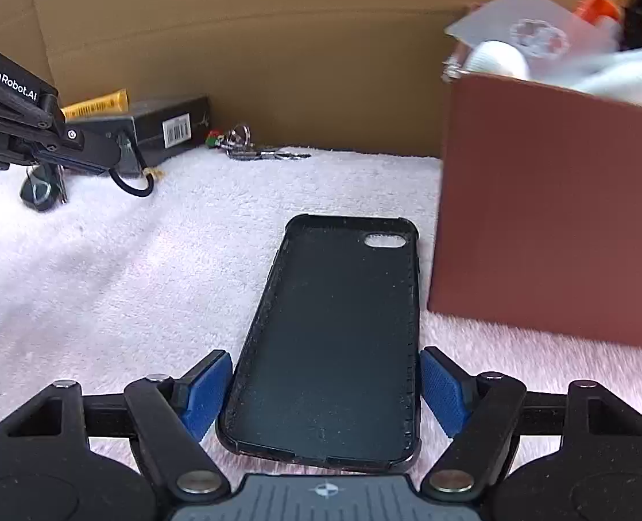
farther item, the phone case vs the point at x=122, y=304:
the point at x=122, y=304
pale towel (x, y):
x=57, y=284
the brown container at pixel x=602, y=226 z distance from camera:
126 mm
